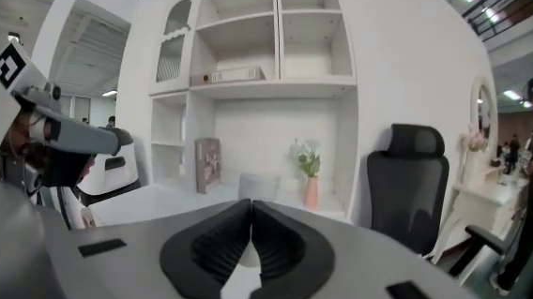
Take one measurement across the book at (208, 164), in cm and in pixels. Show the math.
True span ~ 25.3 cm
Opposite edges: (208, 138), (208, 186)
Apparent span = 186 - 138 = 48 px
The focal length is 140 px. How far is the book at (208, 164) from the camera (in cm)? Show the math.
Distance from the camera = focal length * true span / apparent span = 140 * 25.3 / 48 = 73.8 cm
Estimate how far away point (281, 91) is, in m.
0.619
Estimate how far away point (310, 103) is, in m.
0.720
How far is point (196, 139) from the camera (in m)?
0.682
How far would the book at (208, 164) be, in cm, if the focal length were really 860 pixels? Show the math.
Distance from the camera = focal length * true span / apparent span = 860 * 25.3 / 48 = 453.3 cm
